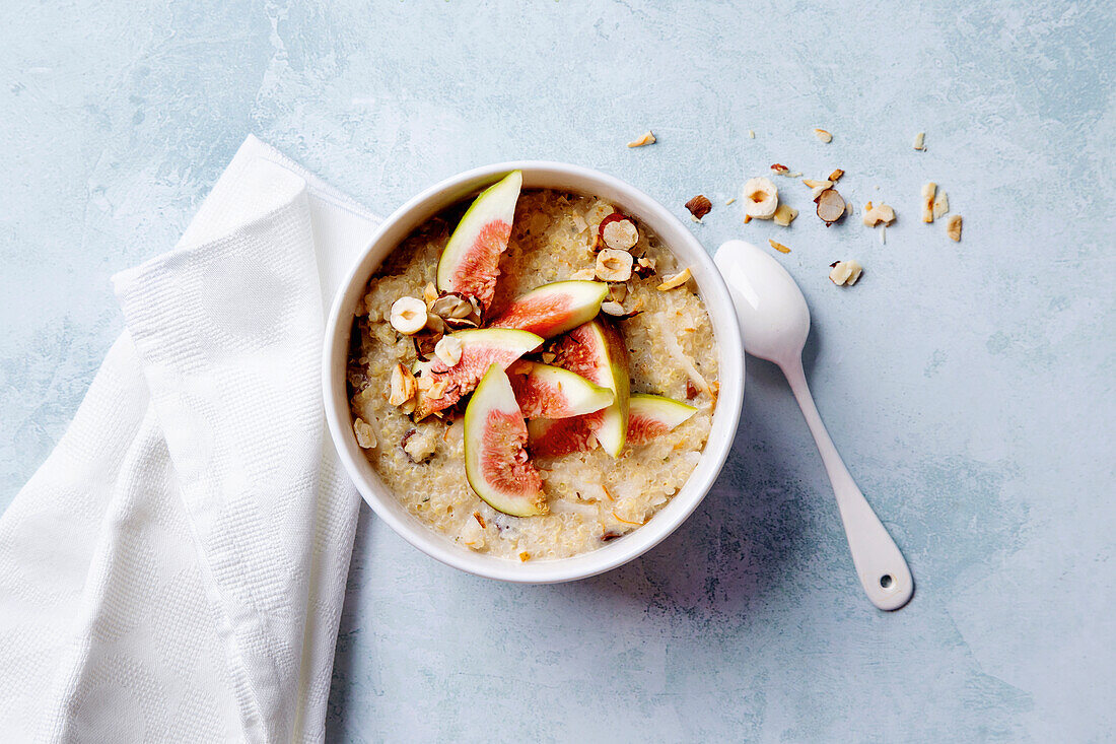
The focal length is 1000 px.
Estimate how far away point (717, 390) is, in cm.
33.1
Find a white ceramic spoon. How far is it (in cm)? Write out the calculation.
Position in the image: (783, 347)
Opposite edges: (737, 241), (897, 606)
Apparent size = sqrt((897 - 737)^2 + (606 - 241)^2) = 399 px
Real size ≈ 14.8 cm
Distance from the camera = focal length * real size / apparent size = 1000 * 14.8 / 399 = 37.1 cm
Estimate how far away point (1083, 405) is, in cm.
38.5
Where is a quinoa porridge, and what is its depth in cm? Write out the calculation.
Position in the image: (562, 475)
Opposite edges: (352, 411), (713, 344)
Apparent size = sqrt((713 - 352)^2 + (411 - 344)^2) = 367 px
Real size ≈ 12.1 cm
Distance from the camera = focal length * real size / apparent size = 1000 * 12.1 / 367 = 33.0 cm
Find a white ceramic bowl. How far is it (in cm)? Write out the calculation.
Position in the image: (668, 238)
Opposite edges: (330, 425), (735, 319)
Apparent size = sqrt((735 - 330)^2 + (425 - 319)^2) = 419 px
Real size ≈ 13.4 cm
Distance from the camera = focal length * real size / apparent size = 1000 * 13.4 / 419 = 32.0 cm
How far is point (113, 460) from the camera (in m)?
0.369
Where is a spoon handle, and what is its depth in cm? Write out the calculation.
Position in the image: (856, 513)
Opposite edges: (789, 365), (899, 607)
Apparent size = sqrt((899 - 789)^2 + (607 - 365)^2) = 266 px
Real size ≈ 10.0 cm
Distance from the camera = focal length * real size / apparent size = 1000 * 10.0 / 266 = 37.6 cm
